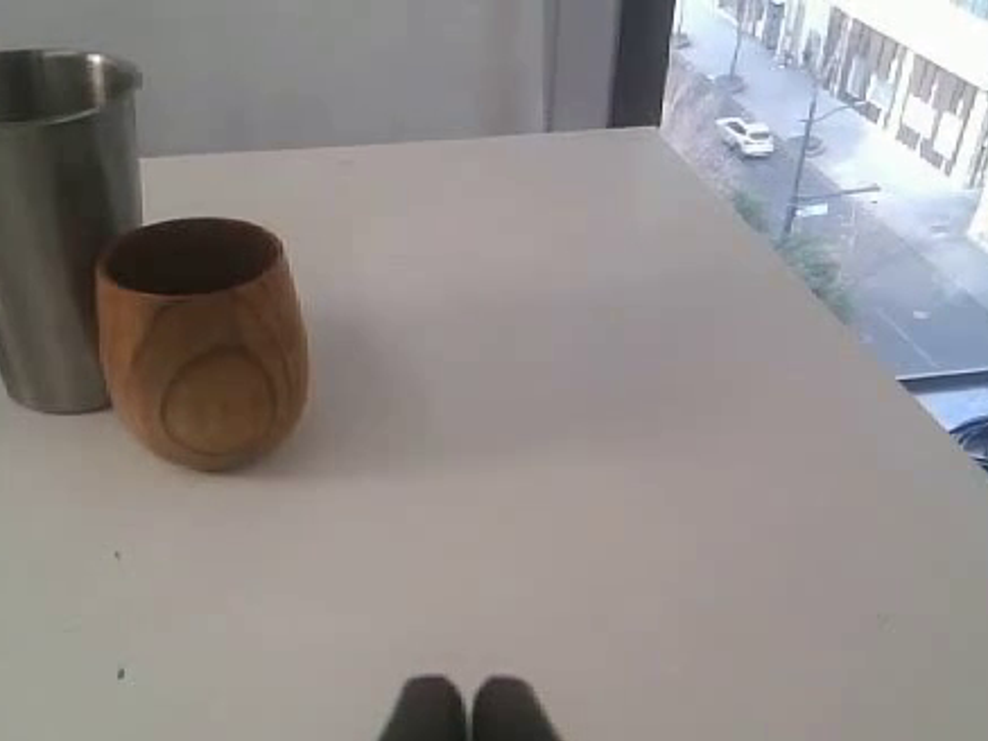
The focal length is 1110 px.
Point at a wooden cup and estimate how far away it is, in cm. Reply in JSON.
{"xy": [204, 340], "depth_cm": 38.2}
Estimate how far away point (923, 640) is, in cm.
36.5
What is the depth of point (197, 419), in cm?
40.0
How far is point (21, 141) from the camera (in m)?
0.377
